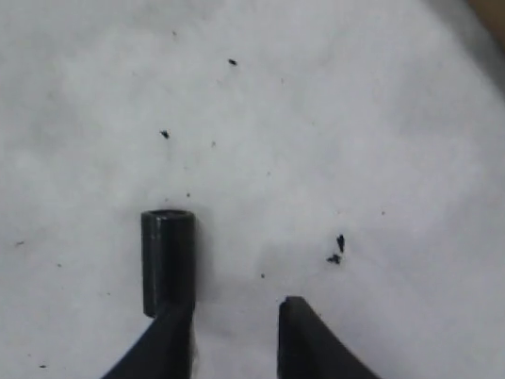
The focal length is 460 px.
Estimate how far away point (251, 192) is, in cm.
15.6
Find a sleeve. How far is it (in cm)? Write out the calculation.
Location: (167, 259)
Edges: (142, 263), (195, 263)
Span in the image = 195 − 142 = 53 px
Actual span ≈ 1.8 cm
Distance from the camera = focal length × actual span ÷ span in the image = 460 × 1.8 ÷ 53 = 15.6 cm
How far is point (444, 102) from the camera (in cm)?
14.6
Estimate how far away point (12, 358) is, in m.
0.172
